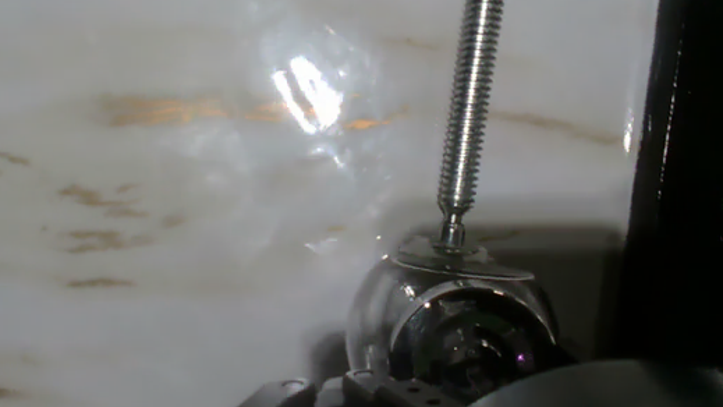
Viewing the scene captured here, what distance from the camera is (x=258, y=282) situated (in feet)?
0.902

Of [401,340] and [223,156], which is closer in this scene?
[401,340]

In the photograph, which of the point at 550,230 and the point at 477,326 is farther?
the point at 550,230

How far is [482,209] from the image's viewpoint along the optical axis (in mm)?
275

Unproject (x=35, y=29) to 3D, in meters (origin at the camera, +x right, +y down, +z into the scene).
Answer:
(-0.137, -0.073, 0.267)

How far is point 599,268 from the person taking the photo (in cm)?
27.8

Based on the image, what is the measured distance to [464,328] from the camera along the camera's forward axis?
19.1 centimetres

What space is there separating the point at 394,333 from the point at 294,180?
100mm

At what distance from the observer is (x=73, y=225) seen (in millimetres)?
272

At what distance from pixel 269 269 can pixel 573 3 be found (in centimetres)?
17.3

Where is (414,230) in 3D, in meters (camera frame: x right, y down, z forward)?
(0.023, 0.012, 0.275)

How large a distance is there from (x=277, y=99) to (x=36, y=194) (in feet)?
0.363

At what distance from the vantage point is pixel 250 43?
269mm

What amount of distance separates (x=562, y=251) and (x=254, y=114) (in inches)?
5.78

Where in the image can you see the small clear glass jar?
(456, 322)

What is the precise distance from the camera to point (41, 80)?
0.880ft

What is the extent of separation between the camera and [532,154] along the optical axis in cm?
27.4
